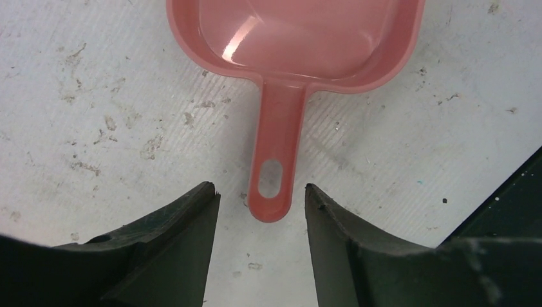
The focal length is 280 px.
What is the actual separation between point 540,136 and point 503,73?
56mm

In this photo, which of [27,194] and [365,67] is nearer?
[365,67]

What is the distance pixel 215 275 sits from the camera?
0.750 feet

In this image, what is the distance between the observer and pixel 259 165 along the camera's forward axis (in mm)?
163

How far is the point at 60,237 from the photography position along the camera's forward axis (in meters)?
0.218

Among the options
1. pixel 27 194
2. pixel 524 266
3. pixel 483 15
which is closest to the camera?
pixel 524 266

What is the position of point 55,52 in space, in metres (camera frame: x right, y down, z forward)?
(-0.142, -0.066, 0.181)

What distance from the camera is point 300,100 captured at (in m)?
0.152

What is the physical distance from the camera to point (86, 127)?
194 millimetres

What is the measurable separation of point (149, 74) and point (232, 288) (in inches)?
7.07

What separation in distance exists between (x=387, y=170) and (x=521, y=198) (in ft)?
0.354

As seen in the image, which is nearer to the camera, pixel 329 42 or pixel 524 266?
pixel 524 266

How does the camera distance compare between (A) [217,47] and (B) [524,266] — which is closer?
(B) [524,266]

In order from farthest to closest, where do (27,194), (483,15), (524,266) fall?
1. (27,194)
2. (483,15)
3. (524,266)

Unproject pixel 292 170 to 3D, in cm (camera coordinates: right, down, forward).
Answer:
(1.2, 1.0, 16.2)

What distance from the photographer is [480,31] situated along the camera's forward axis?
0.180 m

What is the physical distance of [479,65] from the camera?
0.186m

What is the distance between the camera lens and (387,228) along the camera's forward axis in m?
0.218

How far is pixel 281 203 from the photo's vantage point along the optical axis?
162mm

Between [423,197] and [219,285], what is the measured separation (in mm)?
178

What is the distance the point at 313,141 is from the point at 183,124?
0.302 feet

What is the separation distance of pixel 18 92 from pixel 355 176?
243 mm

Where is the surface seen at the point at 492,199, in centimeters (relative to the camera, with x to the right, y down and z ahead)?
(17.0, 3.6, 21.2)
